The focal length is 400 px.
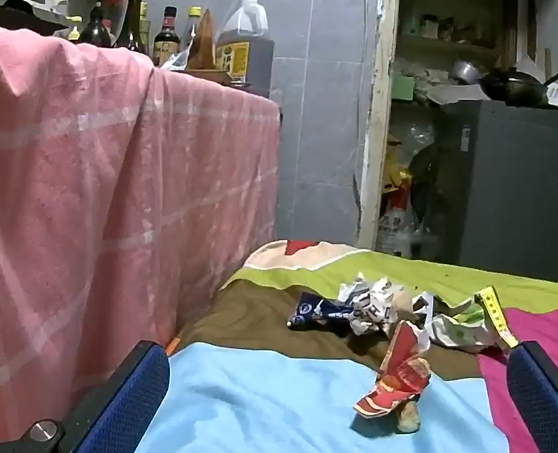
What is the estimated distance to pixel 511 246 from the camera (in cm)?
122.2

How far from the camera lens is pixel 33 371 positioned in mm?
180

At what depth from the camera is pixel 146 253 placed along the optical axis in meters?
0.316

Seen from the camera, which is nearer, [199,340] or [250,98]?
[199,340]

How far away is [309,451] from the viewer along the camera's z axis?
22.3 cm

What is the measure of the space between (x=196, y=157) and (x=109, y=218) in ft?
0.531

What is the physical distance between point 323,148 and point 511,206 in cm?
74.1

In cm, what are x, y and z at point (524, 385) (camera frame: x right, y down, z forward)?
(6.5, 4.4, 8.7)

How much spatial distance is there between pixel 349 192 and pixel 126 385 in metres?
0.876

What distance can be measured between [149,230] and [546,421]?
0.301m

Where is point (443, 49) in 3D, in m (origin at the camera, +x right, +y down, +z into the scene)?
(0.873, -0.980, 1.907)

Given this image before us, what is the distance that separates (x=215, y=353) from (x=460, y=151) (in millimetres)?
1282

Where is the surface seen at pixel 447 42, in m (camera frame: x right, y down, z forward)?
(0.884, -1.010, 1.877)

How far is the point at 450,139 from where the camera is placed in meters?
1.434

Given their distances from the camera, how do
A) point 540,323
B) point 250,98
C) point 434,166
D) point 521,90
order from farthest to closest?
point 434,166 → point 521,90 → point 250,98 → point 540,323

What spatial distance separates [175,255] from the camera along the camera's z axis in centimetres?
40.6

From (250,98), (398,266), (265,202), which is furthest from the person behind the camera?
(265,202)

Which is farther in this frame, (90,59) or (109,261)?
(109,261)

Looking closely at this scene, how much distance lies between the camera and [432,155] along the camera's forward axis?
1.689 metres

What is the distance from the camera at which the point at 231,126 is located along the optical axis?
52.4 centimetres

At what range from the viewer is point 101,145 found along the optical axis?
0.236 meters

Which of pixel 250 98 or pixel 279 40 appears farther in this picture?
pixel 279 40

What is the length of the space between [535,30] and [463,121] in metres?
0.951
